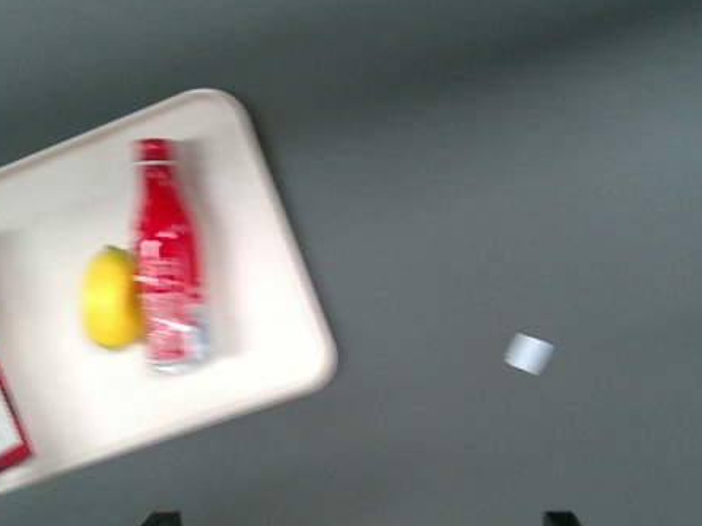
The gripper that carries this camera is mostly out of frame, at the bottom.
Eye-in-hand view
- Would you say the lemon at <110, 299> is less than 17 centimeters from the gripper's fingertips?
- no
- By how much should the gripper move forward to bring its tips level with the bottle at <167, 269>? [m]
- The approach depth from the fingertips to the bottle at <167, 269> is about 0.342 meters.
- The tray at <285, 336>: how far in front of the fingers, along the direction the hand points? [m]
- Measured along the approach axis, the fingertips are short of the tray at <285, 336> by 0.379 meters.
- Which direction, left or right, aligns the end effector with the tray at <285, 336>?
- To line up with the tray at <285, 336>, the gripper must shift left.
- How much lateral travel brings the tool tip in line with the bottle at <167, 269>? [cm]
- Measured sideways from the fingers, the position of the bottle at <167, 269> is 17.4 centimeters to the left.
